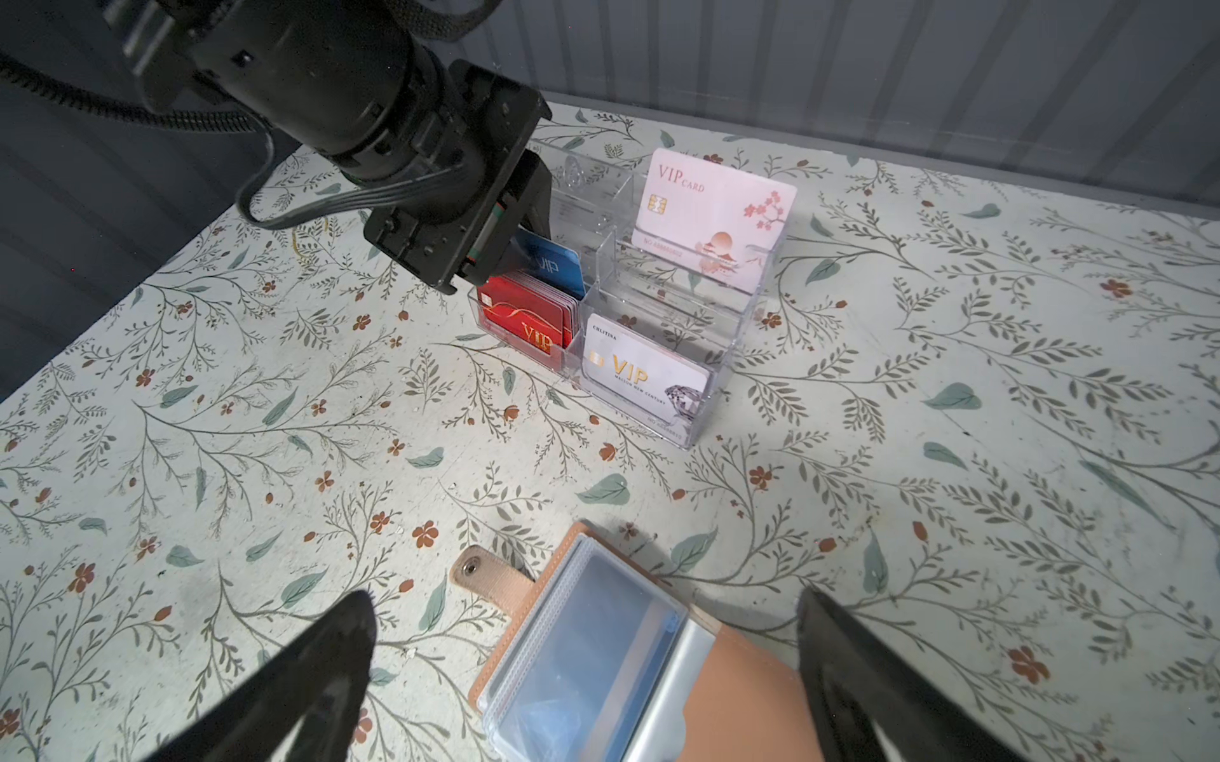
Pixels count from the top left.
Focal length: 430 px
On the screen, which way vertically is the red card at (518,310) from the tan card holder at (747,718)? Up or down? Answer in JSON.
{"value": "up"}

In image coordinates, must the tan card holder at (747,718) move up or down to reach the white VIP card at (633,366)? Answer in JSON.
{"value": "up"}

which direction does the blue credit card at (553,265) need to be dragged to reach the tan card holder at (747,718), right or left? Answer in JSON.
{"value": "right"}

Benchmarked against the tan card holder at (747,718), is the red card at (518,310) farther or closer from the viewer's standpoint? Answer in JSON.
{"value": "farther"}

which way does the tan card holder at (747,718) need to move to get to the red card at (518,310)? left or right? Answer in JSON.
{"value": "left"}

The tan card holder at (747,718) is fixed in place. Closer to the camera or farther from it: which way does the white VIP card at (633,366) have to go to reach it? Answer in JSON.
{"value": "closer"}

Against the blue credit card at (553,265) as a reference, what is the depth of the tan card holder at (747,718) relative to the camera? Answer farther or closer. Answer in JSON.
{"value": "closer"}

